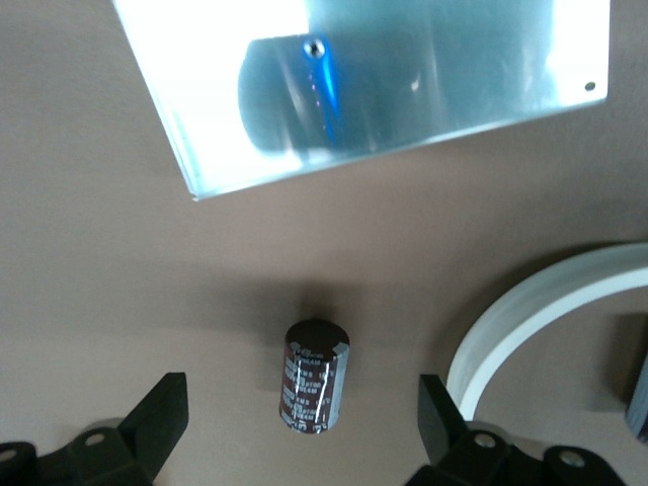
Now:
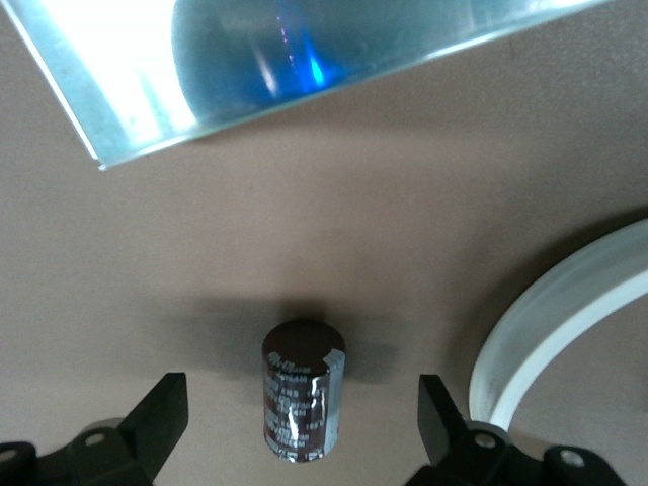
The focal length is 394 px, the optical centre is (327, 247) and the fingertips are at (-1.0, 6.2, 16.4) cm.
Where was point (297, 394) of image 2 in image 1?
[311, 374]
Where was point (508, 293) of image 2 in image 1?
[482, 303]
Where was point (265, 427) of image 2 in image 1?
[281, 403]
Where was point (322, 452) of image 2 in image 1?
[326, 425]
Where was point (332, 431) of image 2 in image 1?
[335, 410]
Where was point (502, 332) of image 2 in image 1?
[474, 336]
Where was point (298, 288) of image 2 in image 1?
[314, 287]
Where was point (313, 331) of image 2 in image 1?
[325, 329]
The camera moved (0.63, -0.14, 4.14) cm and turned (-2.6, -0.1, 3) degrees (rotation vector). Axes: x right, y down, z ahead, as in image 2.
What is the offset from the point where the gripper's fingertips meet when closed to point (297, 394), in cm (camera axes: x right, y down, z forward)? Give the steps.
Match in image 1: (311, 374)
Lens distortion: small
Corrected for the turn = (311, 374) rotated by (2.6, 0.1, -3) degrees = (318, 355)
Parallax in y = 355 - 394 = -39 px
Pixels from centre = 355 - 247 = 108 px
Depth = (focal length * move down - pixels from centre * move ahead) / parallax = (394 * (-0.14) - 108 * 4.14) / (-39) = (-55.16 - 447.12) / (-39) = -502.28 / (-39) = 12.9 cm
Right of the camera = (x - centre x) * depth / focal length = (297 - 327) * 12.9 / 394 = -1.0 cm
Down from the camera = (y - centre y) * depth / focal length = (394 - 247) * 12.9 / 394 = 4.8 cm
Offset = (right, down, depth) - fingertips = (-1.0, 4.8, 12.9) - (-1.0, 6.2, 16.4) = (0.0, -1.4, -3.5) cm
Between the fingers? maybe
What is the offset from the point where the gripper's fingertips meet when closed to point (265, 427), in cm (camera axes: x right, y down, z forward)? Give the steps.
Match in image 1: (281, 403)
Lens distortion: small
Corrected for the turn = (281, 403) rotated by (2.6, 0.1, -3) degrees = (290, 385)
Parallax in y = 385 - 427 = -42 px
Pixels from centre = 385 - 247 = 138 px
Depth = (focal length * move down - pixels from centre * move ahead) / parallax = (394 * (-0.14) - 138 * 4.14) / (-42) = (-55.16 - 571.32) / (-42) = -626.48 / (-42) = 14.9 cm
Right of the camera = (x - centre x) * depth / focal length = (265 - 327) * 14.9 / 394 = -2.3 cm
Down from the camera = (y - centre y) * depth / focal length = (427 - 247) * 14.9 / 394 = 6.8 cm
Offset = (right, down, depth) - fingertips = (-2.3, 6.8, 14.9) - (-1.0, 6.2, 16.4) = (-1.3, 0.6, -1.5) cm
Between the fingers? yes
